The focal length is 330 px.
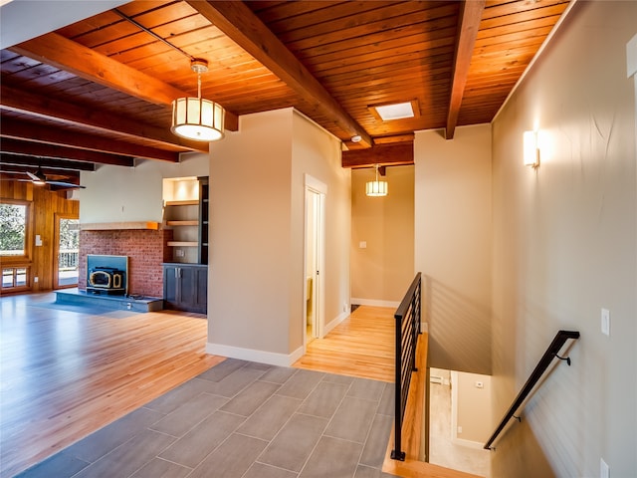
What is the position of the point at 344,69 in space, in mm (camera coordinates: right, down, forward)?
(226, -1455, 2801)

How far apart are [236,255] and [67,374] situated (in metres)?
2.12

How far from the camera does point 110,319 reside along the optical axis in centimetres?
582

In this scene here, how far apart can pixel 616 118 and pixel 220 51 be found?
2526mm

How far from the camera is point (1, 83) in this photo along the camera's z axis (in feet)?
9.87

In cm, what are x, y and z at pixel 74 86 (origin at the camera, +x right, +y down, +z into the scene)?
(-236, -147, 315)

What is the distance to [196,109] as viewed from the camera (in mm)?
2451

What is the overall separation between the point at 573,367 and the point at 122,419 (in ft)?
10.5

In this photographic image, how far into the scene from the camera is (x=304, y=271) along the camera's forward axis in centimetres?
400

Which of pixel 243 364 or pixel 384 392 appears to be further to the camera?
pixel 243 364

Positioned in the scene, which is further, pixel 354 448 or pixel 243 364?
pixel 243 364

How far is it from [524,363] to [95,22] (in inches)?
166

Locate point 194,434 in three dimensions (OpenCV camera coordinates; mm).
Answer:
(-918, 1448, 2420)

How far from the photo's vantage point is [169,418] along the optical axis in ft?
8.61

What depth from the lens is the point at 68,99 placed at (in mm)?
3447

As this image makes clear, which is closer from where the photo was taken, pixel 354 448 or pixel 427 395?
pixel 354 448

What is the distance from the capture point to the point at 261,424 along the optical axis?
2.56 m

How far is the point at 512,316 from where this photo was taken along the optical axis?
10.8 feet

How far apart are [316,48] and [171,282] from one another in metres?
5.61

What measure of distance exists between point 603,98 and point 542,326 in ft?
5.26

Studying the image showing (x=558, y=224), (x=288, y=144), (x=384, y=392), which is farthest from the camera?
(x=288, y=144)

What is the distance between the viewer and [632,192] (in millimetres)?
1410

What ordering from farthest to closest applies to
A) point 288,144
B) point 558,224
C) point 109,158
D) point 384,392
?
1. point 109,158
2. point 288,144
3. point 384,392
4. point 558,224
